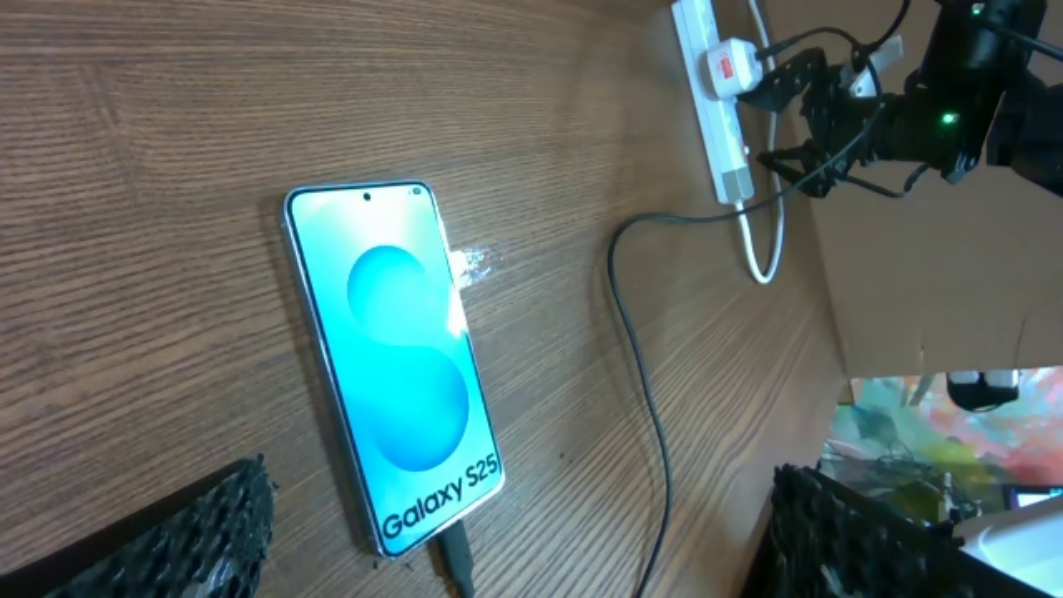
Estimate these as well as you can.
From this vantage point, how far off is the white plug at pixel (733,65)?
Roughly 492 millimetres from the viewpoint.
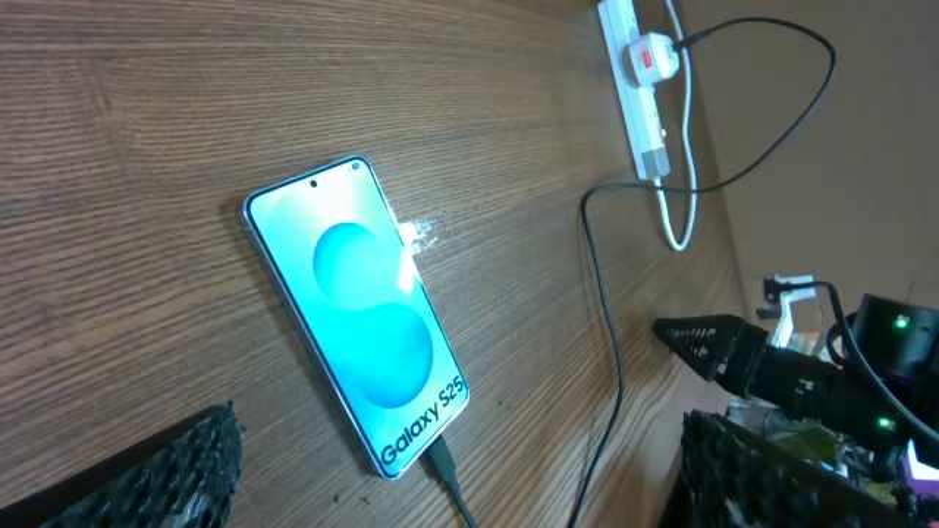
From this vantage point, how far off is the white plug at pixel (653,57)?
Roughly 490 millimetres from the viewpoint.
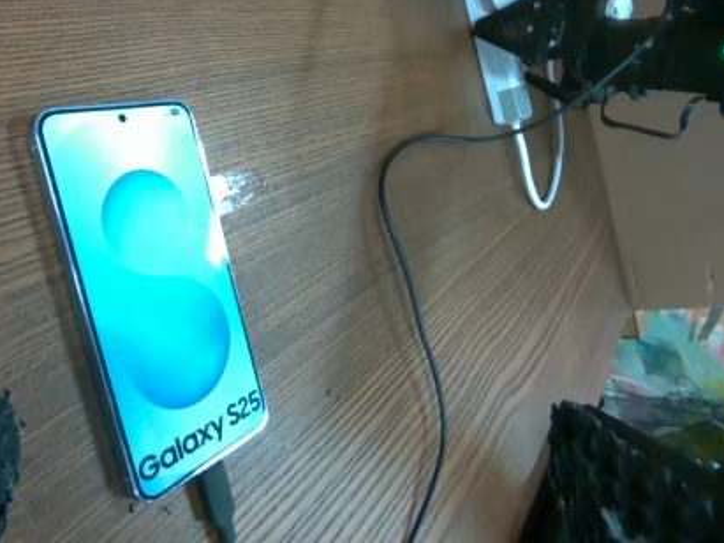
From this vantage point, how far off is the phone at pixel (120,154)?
Roughly 216 millimetres from the viewpoint.
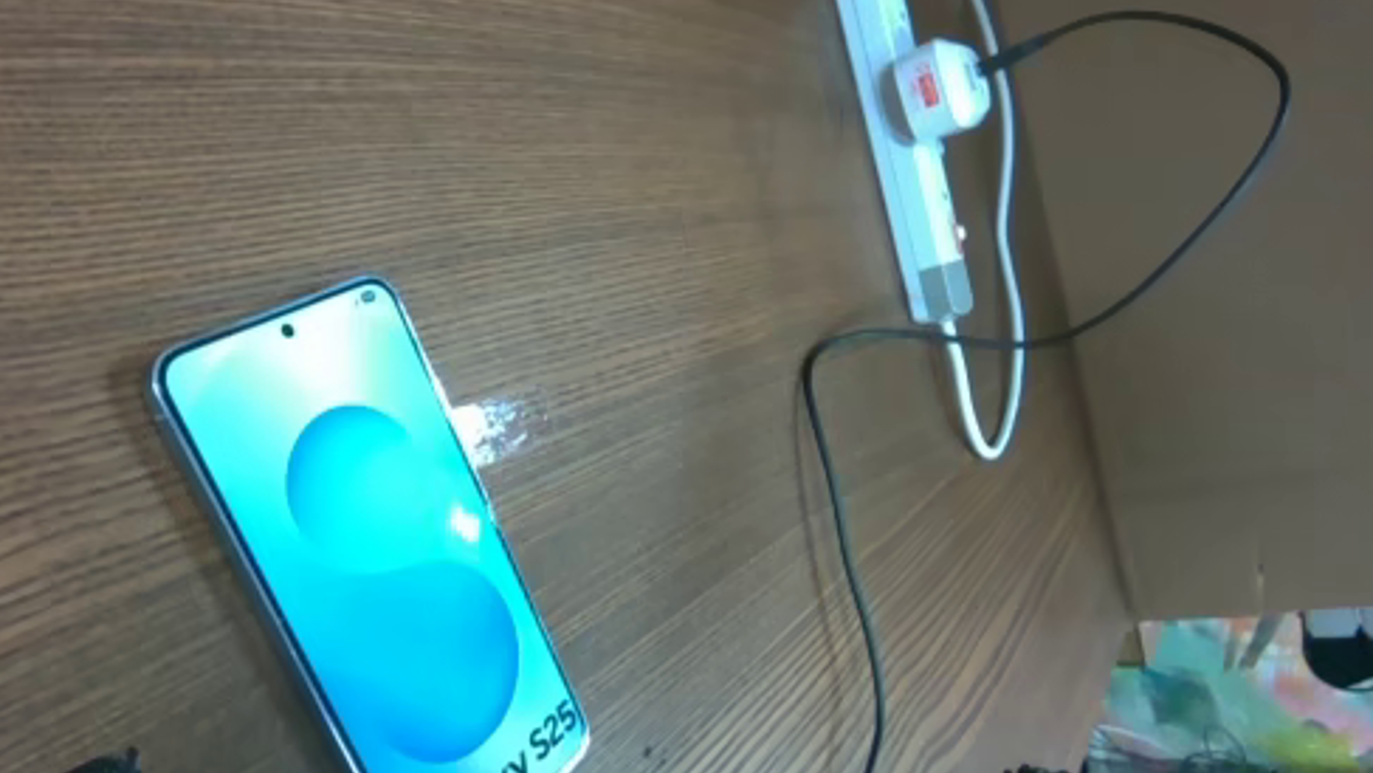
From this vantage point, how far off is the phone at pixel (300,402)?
Roughly 212 millimetres from the viewpoint.
